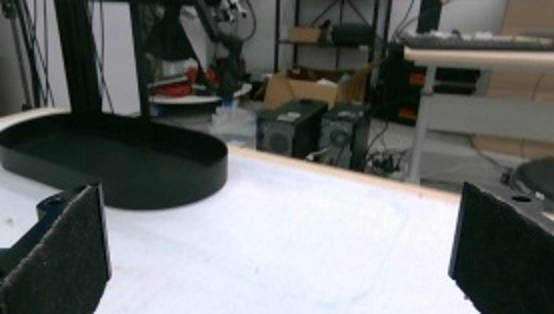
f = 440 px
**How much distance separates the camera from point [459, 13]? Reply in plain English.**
I'd estimate 2.70 meters.

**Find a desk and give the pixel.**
[533, 55]

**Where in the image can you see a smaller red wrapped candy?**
This photo doesn't show any smaller red wrapped candy.

